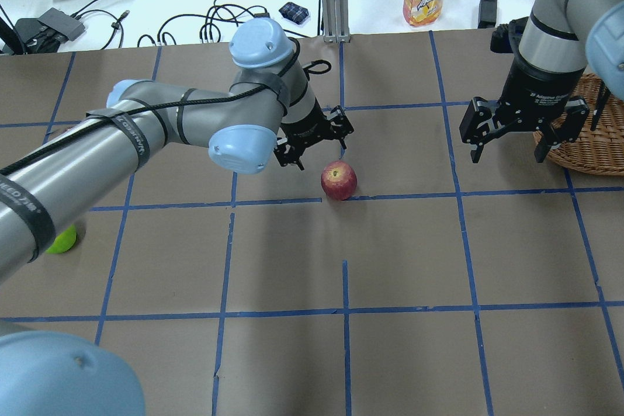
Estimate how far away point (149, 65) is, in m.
1.081
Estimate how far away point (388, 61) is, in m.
1.036
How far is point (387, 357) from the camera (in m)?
0.746
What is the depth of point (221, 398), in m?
0.732
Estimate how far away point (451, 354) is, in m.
0.743
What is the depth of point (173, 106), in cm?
50.6
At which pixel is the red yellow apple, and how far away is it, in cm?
(339, 178), 84.0 cm
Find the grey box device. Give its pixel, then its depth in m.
(70, 27), 1.229 m
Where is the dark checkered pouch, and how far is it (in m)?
(297, 14), 1.210 m
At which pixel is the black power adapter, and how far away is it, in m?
(488, 5), 1.171 m
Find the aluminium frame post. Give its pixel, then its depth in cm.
(335, 8), 97.4 cm
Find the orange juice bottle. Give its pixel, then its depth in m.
(418, 10), 1.145 m
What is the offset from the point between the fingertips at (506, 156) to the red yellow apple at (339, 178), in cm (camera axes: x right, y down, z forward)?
-24.1, 1.5, 24.5
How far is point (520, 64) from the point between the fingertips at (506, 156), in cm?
16.2
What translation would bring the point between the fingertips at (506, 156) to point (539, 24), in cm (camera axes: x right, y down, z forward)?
-4.3, -11.2, -18.3
